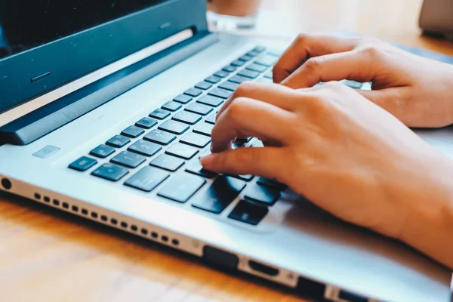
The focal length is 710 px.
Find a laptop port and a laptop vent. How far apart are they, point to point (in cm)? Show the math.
Laptop port: at (263, 268), depth ≈ 31.9 cm
Laptop vent: at (108, 220), depth ≈ 33.8 cm
Difference in the image plane ≈ 7.6 cm
Depth difference = 33.8 - 31.9 = 1.9 cm
Straight-line distance = sqrt(difference in the image plane^2 + depth difference^2) = sqrt(7.6^2 + 1.9^2) = 7.8 cm
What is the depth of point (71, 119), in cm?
41.2
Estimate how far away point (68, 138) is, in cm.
39.1
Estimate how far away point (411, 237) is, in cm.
33.2
